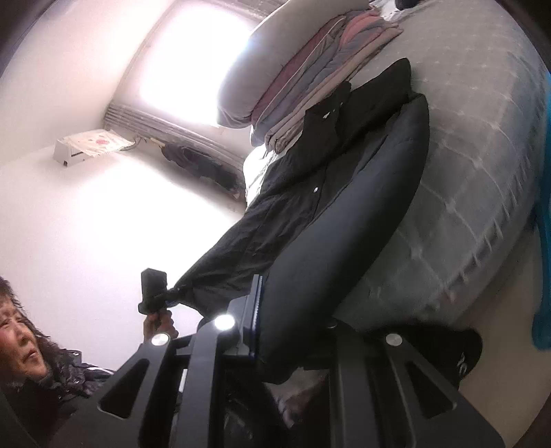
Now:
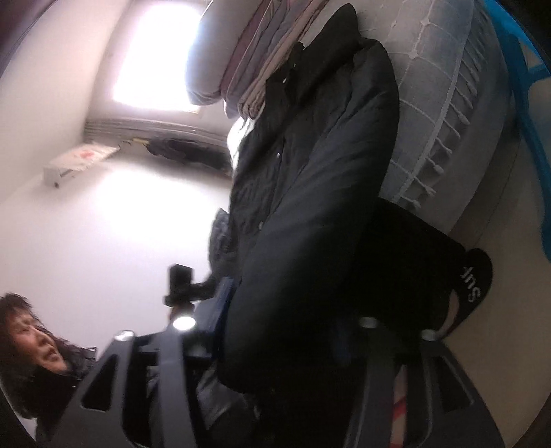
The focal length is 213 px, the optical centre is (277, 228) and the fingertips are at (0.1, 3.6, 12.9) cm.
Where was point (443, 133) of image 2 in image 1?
[479, 247]
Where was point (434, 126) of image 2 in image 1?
[475, 243]
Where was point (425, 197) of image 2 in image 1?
[446, 301]
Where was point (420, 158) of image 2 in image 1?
[455, 272]
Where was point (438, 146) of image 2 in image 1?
[472, 259]
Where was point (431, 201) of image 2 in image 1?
[450, 305]
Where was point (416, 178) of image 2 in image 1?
[445, 288]
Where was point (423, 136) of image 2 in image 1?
[463, 251]
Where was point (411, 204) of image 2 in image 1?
[433, 308]
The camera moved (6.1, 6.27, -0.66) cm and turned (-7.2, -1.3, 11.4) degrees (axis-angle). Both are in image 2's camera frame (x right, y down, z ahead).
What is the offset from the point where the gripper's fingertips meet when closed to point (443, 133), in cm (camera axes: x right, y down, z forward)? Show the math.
Match in image 1: (479, 247)
Lens distortion: too large to triangulate
Estimated depth ≈ 16.7 cm
Right of the camera ≈ 18.7 cm
Down from the camera ≈ -10.7 cm
Offset = (right, down, depth) - fingertips = (18.7, -10.7, 16.7) - (0.1, 3.6, 12.9) = (18.6, -14.3, 3.8) cm
Would the fingertips close on that exact spot? no
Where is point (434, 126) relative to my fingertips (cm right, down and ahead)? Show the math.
Match in image 1: (475, 243)
Lens distortion: too large to triangulate
Estimated depth ≈ 16.8 cm
Right of the camera ≈ 17.4 cm
Down from the camera ≈ -11.3 cm
Offset = (right, down, depth) - fingertips = (17.4, -11.3, 16.8) - (0.1, 3.6, 12.9) = (17.3, -14.9, 3.9) cm
Would the fingertips close on that exact spot? no
